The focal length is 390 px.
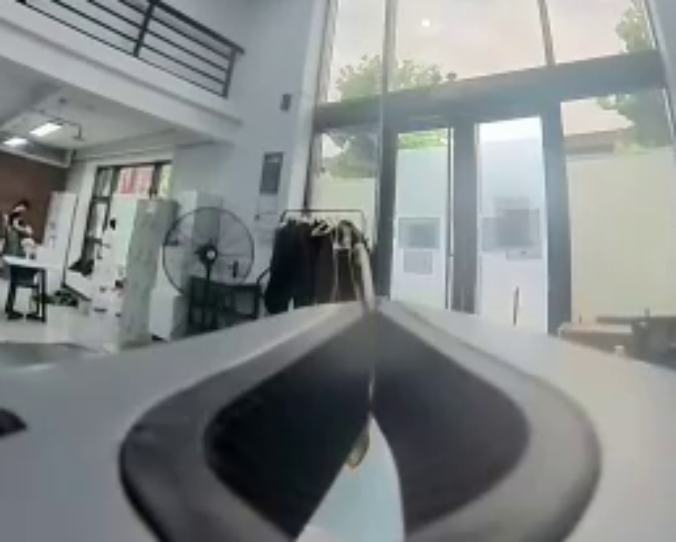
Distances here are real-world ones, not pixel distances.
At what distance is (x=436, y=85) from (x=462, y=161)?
798 mm

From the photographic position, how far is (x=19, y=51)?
8.298 feet

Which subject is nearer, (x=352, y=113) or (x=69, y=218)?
(x=352, y=113)

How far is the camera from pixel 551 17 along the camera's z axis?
8.809 ft

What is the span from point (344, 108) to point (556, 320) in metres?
2.923

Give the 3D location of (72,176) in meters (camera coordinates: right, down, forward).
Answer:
(-5.498, -1.532, 7.292)

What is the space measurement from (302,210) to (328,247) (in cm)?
84.1

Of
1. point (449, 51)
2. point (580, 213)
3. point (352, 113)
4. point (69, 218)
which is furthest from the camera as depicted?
point (69, 218)

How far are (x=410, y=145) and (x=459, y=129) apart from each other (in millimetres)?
526

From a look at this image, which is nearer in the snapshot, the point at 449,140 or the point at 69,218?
the point at 449,140

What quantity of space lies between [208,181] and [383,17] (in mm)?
3057

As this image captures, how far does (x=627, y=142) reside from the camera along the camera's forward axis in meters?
2.490

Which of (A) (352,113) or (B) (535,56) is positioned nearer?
(B) (535,56)

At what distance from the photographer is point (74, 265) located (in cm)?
714.0

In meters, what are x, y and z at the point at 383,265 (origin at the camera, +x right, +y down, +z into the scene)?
(0.431, -0.040, 3.838)

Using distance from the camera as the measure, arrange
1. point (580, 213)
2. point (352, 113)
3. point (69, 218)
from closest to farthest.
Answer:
point (580, 213) < point (352, 113) < point (69, 218)

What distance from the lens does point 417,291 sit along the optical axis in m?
3.644

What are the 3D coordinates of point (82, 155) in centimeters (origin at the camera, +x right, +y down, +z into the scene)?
(-524.3, -194.9, 715.2)

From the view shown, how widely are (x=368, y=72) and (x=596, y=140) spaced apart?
2475 mm

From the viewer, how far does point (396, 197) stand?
147.24 inches

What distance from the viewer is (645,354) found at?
254.7cm

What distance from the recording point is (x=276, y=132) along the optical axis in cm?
429.4

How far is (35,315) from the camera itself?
15.734 feet
